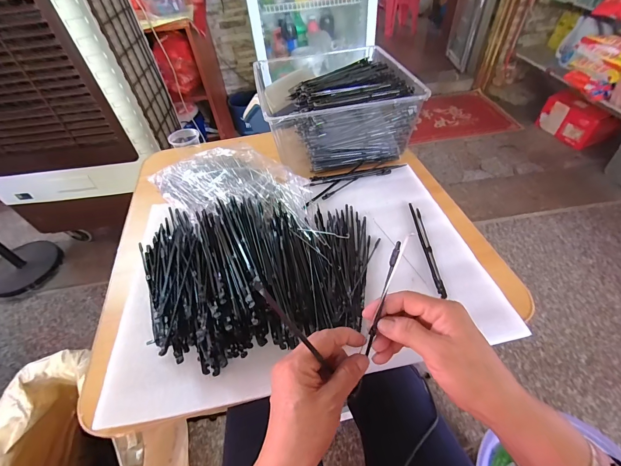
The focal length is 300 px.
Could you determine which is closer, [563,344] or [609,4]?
[563,344]

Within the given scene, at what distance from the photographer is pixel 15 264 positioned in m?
1.36

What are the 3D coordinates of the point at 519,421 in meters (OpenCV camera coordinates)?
(0.157, 0.142, 0.225)

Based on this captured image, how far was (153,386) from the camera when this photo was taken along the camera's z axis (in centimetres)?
35.3

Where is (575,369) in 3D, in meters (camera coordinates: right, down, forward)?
(0.885, 0.458, 1.003)

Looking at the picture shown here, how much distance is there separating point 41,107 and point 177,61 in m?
0.67

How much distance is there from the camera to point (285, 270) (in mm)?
413

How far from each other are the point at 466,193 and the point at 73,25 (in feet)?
5.61

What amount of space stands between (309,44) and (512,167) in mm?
1335

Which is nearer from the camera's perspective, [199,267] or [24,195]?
[199,267]

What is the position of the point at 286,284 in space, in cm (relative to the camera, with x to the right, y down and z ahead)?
(-3.2, 6.8, 39.8)

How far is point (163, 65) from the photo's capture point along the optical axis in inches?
54.69

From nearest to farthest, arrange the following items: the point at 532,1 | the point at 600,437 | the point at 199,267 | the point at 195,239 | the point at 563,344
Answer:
the point at 199,267
the point at 195,239
the point at 600,437
the point at 563,344
the point at 532,1

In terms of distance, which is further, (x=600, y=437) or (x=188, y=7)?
(x=188, y=7)

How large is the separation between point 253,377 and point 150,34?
5.006ft

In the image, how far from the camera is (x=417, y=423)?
446 millimetres

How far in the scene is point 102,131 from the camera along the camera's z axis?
41.74 inches

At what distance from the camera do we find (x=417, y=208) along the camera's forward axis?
20.55 inches

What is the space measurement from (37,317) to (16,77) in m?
0.92

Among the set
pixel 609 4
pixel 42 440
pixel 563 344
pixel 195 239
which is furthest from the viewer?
pixel 609 4

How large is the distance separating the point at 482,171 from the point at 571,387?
1.14m

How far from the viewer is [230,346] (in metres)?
0.35

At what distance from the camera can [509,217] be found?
147.6 centimetres
